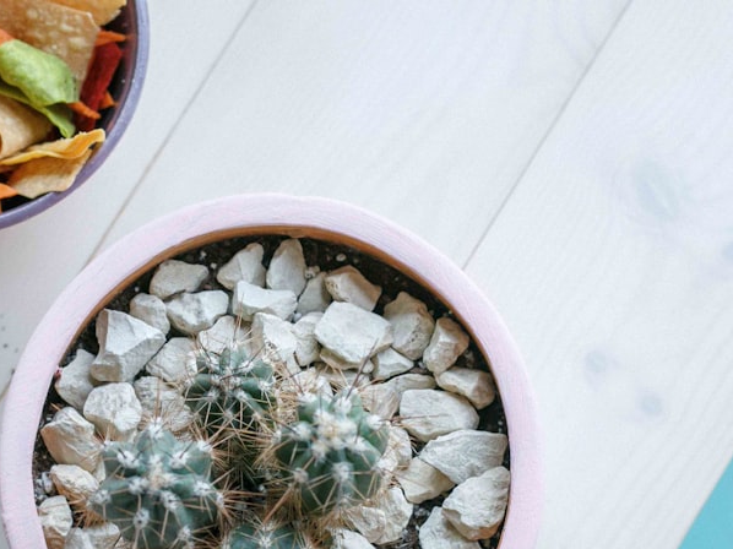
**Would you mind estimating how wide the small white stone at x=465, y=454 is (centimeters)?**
1.8

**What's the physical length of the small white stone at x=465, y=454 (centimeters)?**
3.2

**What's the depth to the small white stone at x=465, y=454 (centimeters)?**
65.4

